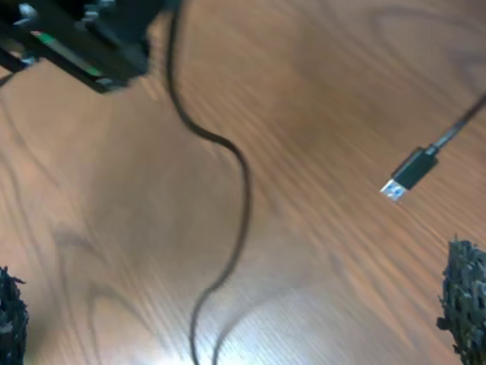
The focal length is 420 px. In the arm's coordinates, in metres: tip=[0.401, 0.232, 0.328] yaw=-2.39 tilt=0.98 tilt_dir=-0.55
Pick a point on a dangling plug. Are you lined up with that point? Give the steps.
Dangling plug: at (407, 177)
Going straight down, the gripper lands at: (357, 356)
Error right in the picture ≈ 0.068 m
Error up in the picture ≈ 0.151 m
Picture right, in the arm's axes = (cos(yaw), sin(yaw)) = (cos(-2.39), sin(-2.39)) = (-0.731, -0.683)
Picture up, in the arm's axes = (-sin(yaw), cos(yaw)) = (0.683, -0.731)
Move = error right × picture right + error up × picture up = 0.068 × (-0.731, -0.683) + 0.151 × (0.683, -0.731) = (0.053, -0.157) m
New position = tip + move = (0.401, 0.232) + (0.053, -0.157) = (0.454, 0.075) m
Length of the move = √(0.053² + (-0.157)²) = 0.166 m
Lined up (within 0.02 m)? 0.166 ≥ 0.02, so no
